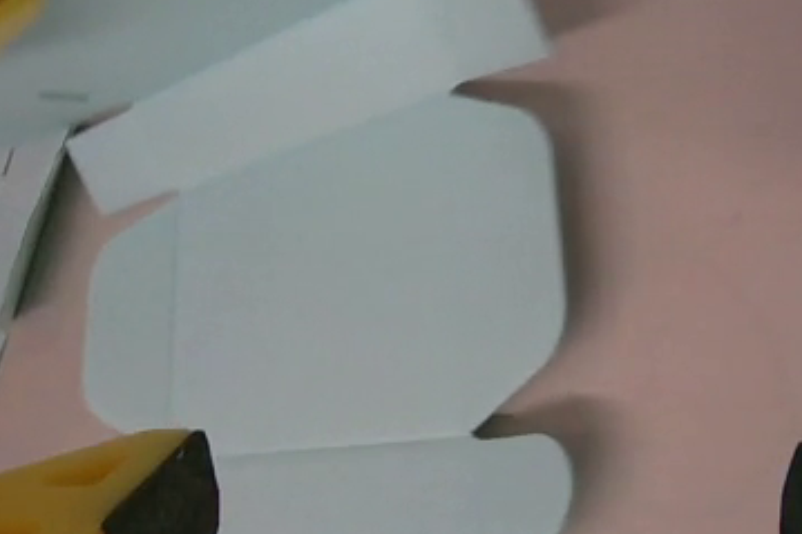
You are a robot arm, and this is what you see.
The approach-axis offset between the TCP and the paper box seen at (333, 273) is 0.18 metres.
Laterally, the paper box seen at (333, 273) lies away from the gripper tips by 0.05 metres left.
